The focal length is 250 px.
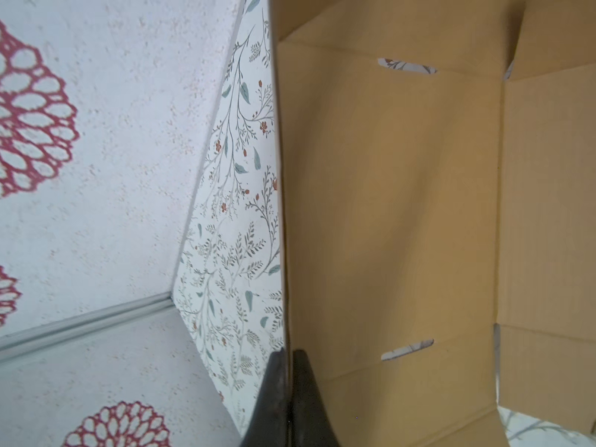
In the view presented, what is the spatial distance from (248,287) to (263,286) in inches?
1.46

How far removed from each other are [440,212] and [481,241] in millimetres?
43

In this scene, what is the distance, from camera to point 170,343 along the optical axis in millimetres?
566

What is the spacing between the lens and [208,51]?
36.5cm

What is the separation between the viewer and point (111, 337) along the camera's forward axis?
0.528m

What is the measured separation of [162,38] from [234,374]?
0.491 metres

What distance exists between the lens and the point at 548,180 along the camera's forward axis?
0.528ft

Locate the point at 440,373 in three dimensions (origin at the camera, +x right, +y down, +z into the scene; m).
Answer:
(0.096, 0.095, 0.172)

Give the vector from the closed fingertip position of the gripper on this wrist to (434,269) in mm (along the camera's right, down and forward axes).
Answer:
(91, -21, 71)

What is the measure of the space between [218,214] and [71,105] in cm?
22.3

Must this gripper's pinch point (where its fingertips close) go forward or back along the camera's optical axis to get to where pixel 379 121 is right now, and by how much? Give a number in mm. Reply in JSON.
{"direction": "forward", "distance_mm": 43}

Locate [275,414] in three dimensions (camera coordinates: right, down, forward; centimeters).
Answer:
(-0.6, 4.6, 6.5)

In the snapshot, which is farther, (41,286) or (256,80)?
(41,286)

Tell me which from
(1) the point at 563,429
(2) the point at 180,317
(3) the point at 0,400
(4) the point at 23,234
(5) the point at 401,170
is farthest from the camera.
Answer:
(2) the point at 180,317

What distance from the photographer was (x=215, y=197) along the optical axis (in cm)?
41.4

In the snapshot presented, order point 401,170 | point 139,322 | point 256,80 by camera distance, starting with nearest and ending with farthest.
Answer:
point 401,170 < point 256,80 < point 139,322

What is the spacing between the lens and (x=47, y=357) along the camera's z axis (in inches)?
17.93

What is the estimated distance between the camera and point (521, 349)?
0.178 metres

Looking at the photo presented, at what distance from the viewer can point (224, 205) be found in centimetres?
40.1

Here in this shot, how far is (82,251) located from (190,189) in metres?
0.199

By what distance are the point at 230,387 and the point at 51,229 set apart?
0.376 metres

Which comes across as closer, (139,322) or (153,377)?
(153,377)

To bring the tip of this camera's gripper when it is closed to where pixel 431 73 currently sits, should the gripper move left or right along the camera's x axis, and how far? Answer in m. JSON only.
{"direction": "right", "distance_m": 0.080}

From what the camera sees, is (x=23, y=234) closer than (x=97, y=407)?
Yes

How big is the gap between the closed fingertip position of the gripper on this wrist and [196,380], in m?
0.554

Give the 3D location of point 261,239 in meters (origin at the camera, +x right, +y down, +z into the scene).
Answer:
(-0.052, 0.021, 0.348)

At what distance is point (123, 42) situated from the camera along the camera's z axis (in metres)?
0.300
